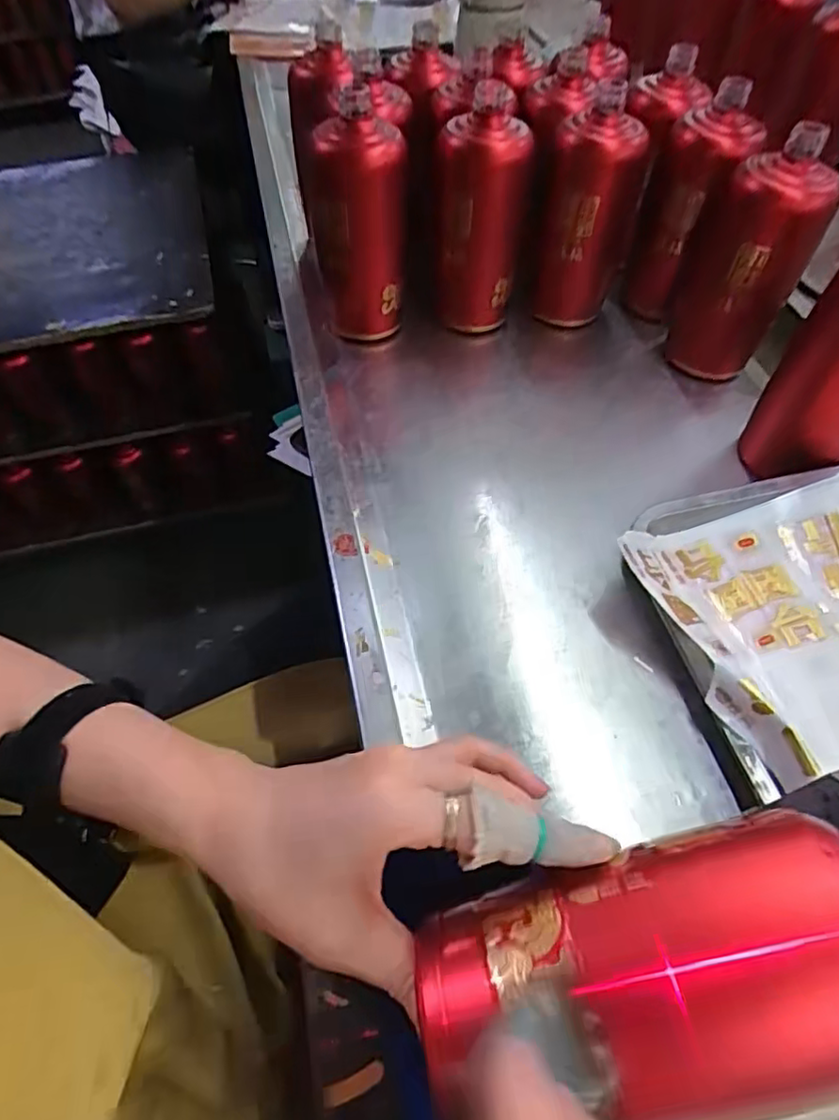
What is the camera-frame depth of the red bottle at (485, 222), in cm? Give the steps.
Opposite edges: (483, 79), (483, 334)
Physical size parallel to the image plane ≈ 24.0 cm
Apparent size = 334 - 79 = 255 px
Focal length ≈ 610 px
Depth = focal length * physical size / apparent size = 610 * 24.0 / 255 = 57.4 cm
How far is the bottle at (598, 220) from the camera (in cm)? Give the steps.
Opposite edges: (611, 82), (574, 329)
Physical size parallel to the image plane ≈ 22.9 cm
Apparent size = sqrt((611 - 574)^2 + (329 - 82)^2) = 250 px
Depth = focal length * physical size / apparent size = 610 * 22.9 / 250 = 55.9 cm
